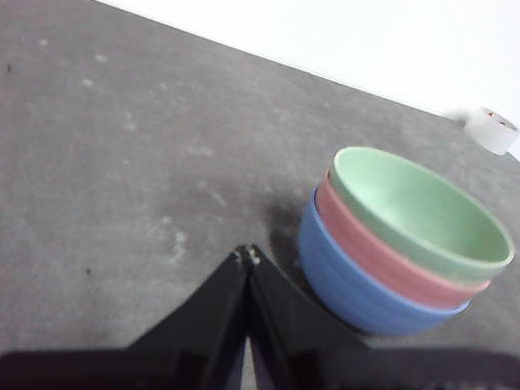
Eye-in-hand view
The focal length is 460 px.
If this image were projected onto a see-through screen, is the green bowl at (427, 218) on the left or right for viewers on the projector's side? right
For someone facing the lens head-on, which arm, left or right, could reach the green bowl at (427, 218) without crossing their body? left
